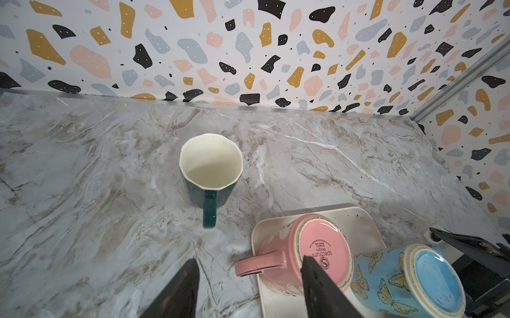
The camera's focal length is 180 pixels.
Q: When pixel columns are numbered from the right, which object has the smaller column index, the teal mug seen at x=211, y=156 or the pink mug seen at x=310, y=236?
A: the pink mug
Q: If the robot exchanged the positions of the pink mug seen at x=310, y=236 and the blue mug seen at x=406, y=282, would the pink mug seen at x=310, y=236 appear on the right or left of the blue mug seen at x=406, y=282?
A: right
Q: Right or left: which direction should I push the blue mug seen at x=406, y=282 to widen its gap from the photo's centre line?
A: right
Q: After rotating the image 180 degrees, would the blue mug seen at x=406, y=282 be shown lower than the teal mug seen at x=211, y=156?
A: no
